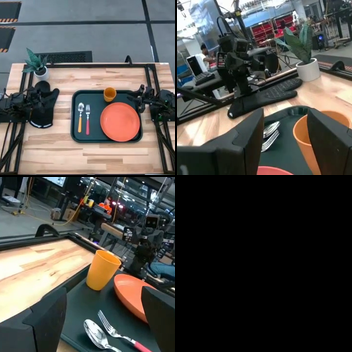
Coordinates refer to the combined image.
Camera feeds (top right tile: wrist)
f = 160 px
Is the cup near column 307, row 151 to the gripper's left or to its right?
1: left
2: right

2

What is the projected distance from the fingertips to the cup near column 307, row 151 along the approach direction?
1: 4.3 cm
2: 7.9 cm

2

